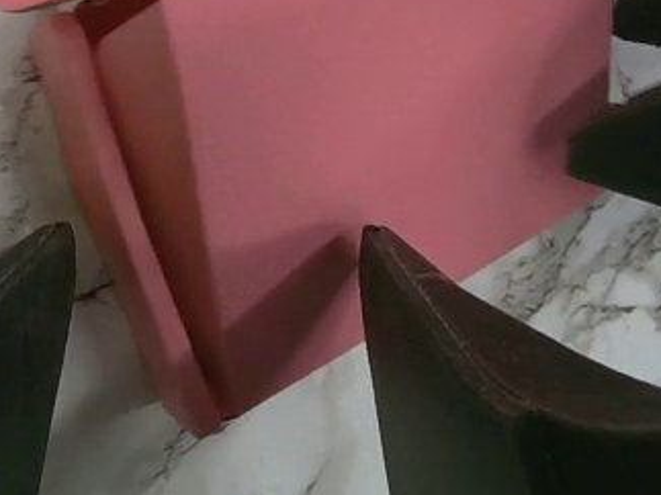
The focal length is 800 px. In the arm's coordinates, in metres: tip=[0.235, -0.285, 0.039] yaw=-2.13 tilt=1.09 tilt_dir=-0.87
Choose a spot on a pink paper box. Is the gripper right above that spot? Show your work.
Pink paper box: pixel (355, 31)
Going straight down, the gripper lands at: (214, 245)
Gap right in the image ≈ 0.016 m
Gap up in the image ≈ 0.037 m
Image right, in the arm's axes = (cos(yaw), sin(yaw)) = (cos(-2.13), sin(-2.13)) = (-0.531, -0.848)
Image up, in the arm's axes = (-sin(yaw), cos(yaw)) = (0.848, -0.531)
Move = gap right × image right + gap up × image up = 0.016 × (-0.531, -0.848) + 0.037 × (0.848, -0.531) = (0.023, -0.033) m
Target = tip + move = (0.235, -0.285) + (0.023, -0.033) = (0.258, -0.318) m
Distance to move = √(0.023² + (-0.033)²) = 0.040 m
Lined up (within 0.02 m)? 0.040 ≥ 0.02, so no
